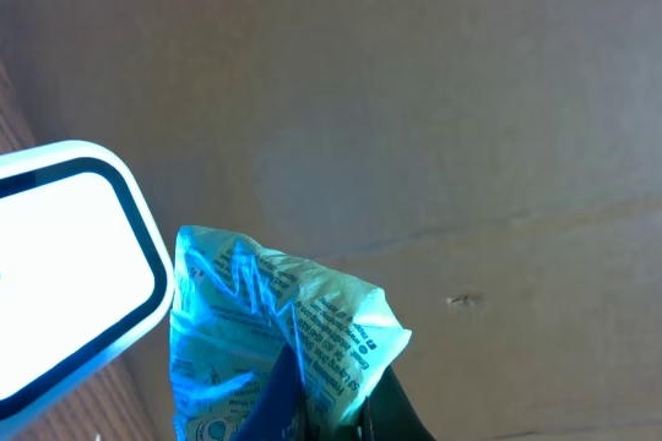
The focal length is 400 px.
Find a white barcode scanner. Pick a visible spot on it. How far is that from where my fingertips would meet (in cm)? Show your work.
Where the fingertips would meet: pixel (345, 364), depth ~ 9.5 cm
White barcode scanner: pixel (64, 267), depth ~ 14.5 cm
Forward = object depth - fingertip depth = 14.5 - 9.5 = 5.0 cm
Right of the fingertips ~ -10.3 cm
Down from the fingertips ~ -1.7 cm
Straight-line distance = sqrt(forward**2 + right**2 + down**2) = sqrt(5.0**2 + (-10.3)**2 + (-1.7)**2) = 11.6 cm
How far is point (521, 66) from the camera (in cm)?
20.7
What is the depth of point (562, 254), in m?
0.225
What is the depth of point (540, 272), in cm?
22.9
